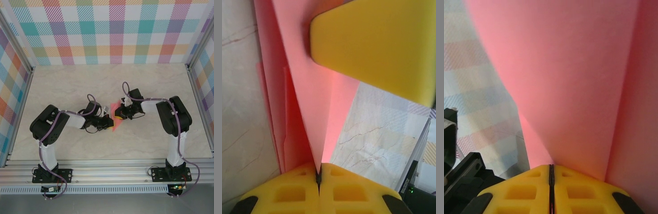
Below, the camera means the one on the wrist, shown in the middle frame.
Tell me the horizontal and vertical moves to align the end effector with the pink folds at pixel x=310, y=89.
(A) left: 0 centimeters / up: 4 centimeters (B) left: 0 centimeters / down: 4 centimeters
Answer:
(A) left: 0 centimeters / up: 4 centimeters
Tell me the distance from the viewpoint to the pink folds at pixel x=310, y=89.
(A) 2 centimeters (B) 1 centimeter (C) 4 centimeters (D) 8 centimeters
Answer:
(D) 8 centimeters
